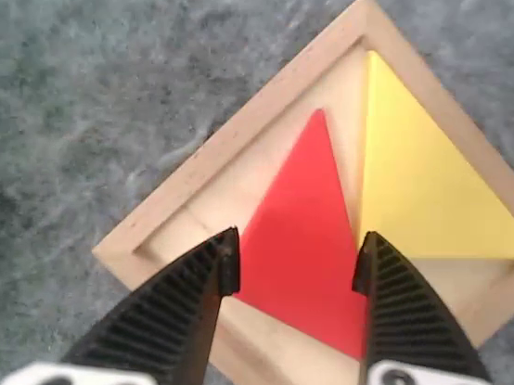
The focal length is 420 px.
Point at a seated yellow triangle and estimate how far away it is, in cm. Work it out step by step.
Pixel: (426, 198)
Edges: (360, 233), (459, 151)
Size in pixels = sqrt((459 - 360)^2 + (233 - 151)^2) = 129 px
Real size: about 4.4 cm
Distance = focal length * real size / size in pixels = 420 * 4.4 / 129 = 14.3 cm
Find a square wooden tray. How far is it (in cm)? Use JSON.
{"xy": [213, 193], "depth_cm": 14.8}
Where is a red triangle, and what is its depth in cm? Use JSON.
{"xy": [298, 254], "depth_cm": 15.0}
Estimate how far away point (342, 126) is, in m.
0.147
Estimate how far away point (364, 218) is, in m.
0.147
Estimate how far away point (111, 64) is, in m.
0.142
